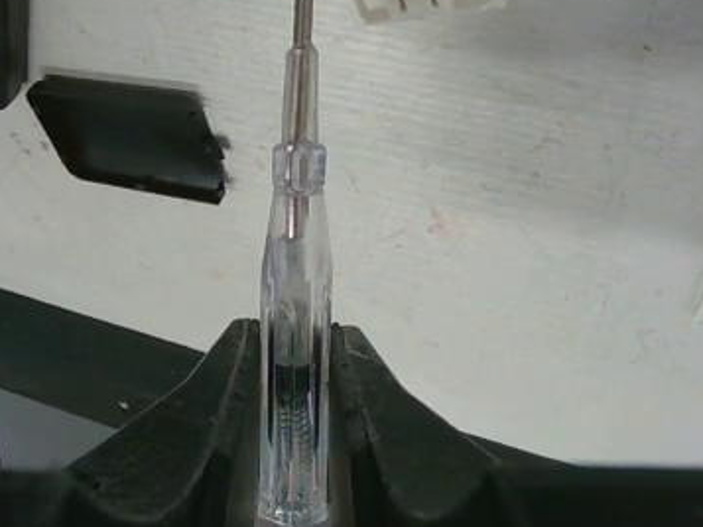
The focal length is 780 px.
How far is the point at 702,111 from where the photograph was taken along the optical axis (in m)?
0.160

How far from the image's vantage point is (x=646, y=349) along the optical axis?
230 millimetres

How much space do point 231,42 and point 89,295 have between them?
0.613 feet

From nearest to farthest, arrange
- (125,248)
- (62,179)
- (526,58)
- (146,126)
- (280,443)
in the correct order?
(280,443), (526,58), (146,126), (62,179), (125,248)

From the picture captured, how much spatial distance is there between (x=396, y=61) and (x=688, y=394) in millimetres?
141

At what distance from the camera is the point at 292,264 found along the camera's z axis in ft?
0.443

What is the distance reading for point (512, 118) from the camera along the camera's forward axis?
178 millimetres

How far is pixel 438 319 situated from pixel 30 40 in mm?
151

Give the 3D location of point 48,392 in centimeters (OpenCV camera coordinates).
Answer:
(-18.5, 7.8, 46.5)

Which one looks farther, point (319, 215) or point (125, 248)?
point (125, 248)

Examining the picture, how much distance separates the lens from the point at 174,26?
0.190 metres

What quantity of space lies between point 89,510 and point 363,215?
0.191 m

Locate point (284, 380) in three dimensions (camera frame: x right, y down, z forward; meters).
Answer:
(-0.012, 0.020, 0.133)

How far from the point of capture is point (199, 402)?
0.320 feet

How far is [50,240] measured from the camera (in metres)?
0.310

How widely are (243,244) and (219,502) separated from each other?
7.85 inches

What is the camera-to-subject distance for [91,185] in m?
0.265

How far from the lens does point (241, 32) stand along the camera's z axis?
0.607 feet

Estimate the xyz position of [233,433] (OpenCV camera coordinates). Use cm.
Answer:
(-1.3, 1.9, 8.8)

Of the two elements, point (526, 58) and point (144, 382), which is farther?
point (144, 382)

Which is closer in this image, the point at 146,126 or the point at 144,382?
the point at 146,126

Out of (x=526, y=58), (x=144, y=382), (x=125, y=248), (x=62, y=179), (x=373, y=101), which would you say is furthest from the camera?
(x=144, y=382)

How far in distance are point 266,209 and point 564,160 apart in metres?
0.095
